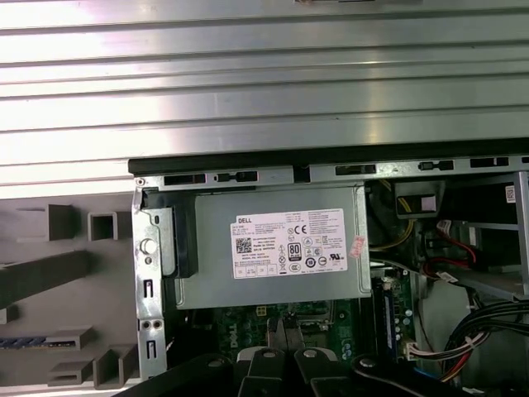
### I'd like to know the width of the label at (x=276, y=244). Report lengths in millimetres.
Roughly 42 mm.

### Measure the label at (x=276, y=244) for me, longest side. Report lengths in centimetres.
Roughly 7.7 cm.

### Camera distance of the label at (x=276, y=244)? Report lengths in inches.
Roughly 8.7 in.

